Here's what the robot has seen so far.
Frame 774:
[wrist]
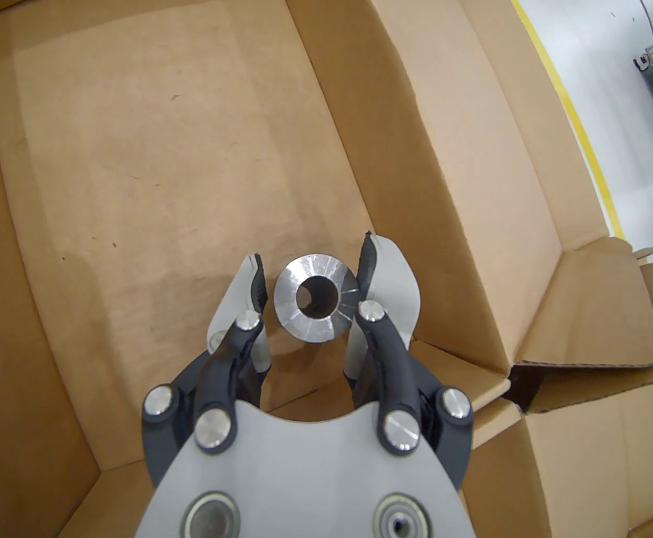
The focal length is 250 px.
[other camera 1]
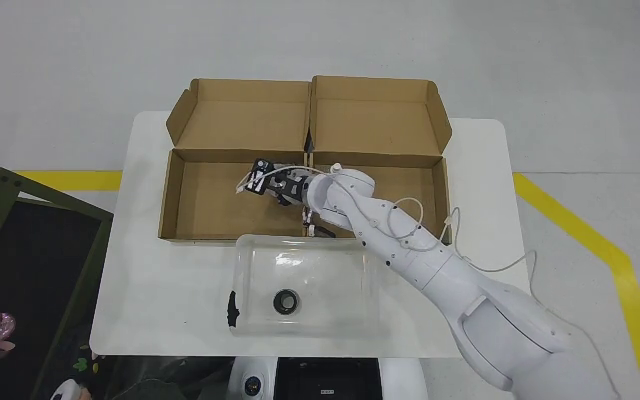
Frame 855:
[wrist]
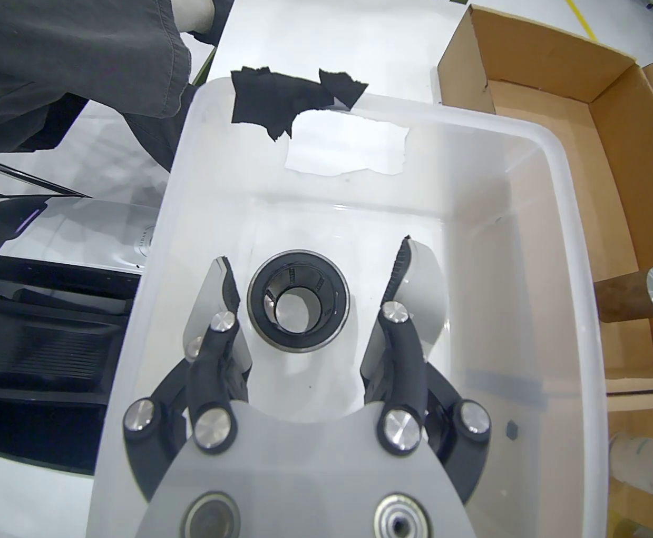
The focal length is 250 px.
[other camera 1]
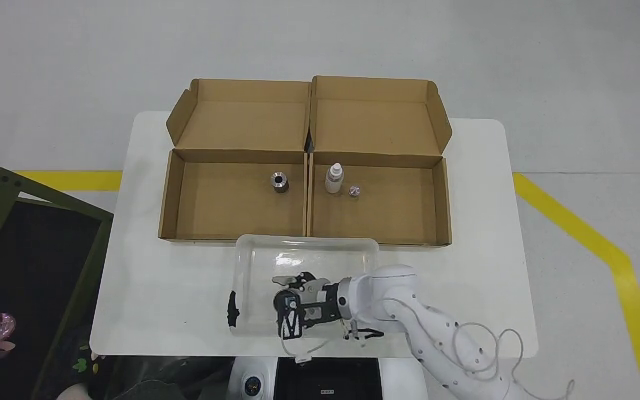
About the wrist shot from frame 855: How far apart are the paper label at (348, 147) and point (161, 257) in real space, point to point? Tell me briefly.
0.155 metres

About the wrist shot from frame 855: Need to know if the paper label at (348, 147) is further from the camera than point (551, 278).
yes

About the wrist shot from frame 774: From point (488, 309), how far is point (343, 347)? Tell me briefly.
My estimate is 0.086 metres.

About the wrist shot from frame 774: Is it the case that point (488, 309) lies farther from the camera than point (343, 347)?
no

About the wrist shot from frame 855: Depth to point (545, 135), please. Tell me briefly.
Roughly 0.128 metres.

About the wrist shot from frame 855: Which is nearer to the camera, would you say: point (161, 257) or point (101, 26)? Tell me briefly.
I'd say point (161, 257).

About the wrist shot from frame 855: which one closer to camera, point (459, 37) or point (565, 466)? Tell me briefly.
Point (565, 466), by the look of it.

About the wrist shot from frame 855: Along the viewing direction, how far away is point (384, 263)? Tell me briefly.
0.208 metres or so.

